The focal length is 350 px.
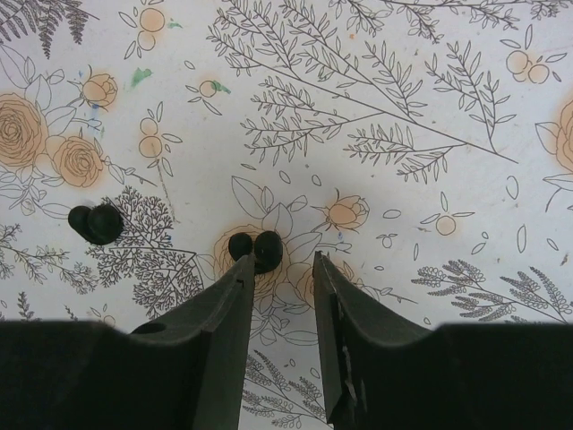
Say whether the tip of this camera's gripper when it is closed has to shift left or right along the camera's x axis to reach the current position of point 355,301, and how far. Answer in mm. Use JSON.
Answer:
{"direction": "right", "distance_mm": 20}

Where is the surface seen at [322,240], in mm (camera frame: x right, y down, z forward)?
(18, 11, 175)

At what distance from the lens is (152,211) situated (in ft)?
0.607

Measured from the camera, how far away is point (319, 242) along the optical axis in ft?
0.576

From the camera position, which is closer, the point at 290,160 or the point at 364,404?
the point at 364,404

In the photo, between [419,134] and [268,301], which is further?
[268,301]

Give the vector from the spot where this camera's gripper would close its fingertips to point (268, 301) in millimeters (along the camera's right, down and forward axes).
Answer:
(-8, 24, 35)

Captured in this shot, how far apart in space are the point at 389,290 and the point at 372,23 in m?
0.125

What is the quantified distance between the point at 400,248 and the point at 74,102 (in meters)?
0.183

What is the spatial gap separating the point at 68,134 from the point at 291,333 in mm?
158

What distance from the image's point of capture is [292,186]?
17.3 centimetres

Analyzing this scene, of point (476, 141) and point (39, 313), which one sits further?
point (39, 313)

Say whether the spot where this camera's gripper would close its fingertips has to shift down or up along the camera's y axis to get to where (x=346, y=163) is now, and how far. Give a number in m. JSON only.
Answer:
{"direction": "up", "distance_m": 0.046}

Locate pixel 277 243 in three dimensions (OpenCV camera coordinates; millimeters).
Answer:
(-5, 12, 170)

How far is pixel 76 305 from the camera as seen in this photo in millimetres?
200

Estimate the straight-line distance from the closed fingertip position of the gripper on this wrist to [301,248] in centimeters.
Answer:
3.0

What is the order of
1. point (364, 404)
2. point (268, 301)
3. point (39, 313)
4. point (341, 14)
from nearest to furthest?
point (364, 404) → point (341, 14) → point (268, 301) → point (39, 313)

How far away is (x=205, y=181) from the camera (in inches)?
7.04

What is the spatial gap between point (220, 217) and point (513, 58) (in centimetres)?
15.2

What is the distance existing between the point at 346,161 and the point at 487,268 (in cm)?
8.5

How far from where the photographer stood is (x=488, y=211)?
0.534ft

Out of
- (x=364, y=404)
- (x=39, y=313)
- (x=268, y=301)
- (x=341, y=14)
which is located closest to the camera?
(x=364, y=404)

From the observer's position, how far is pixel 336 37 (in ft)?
0.526

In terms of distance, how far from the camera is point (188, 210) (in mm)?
182

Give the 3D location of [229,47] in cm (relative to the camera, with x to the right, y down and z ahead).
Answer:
(-2.7, -8.2, 16.7)

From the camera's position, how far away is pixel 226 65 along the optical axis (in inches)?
6.64

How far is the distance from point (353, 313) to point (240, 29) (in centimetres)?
14.3
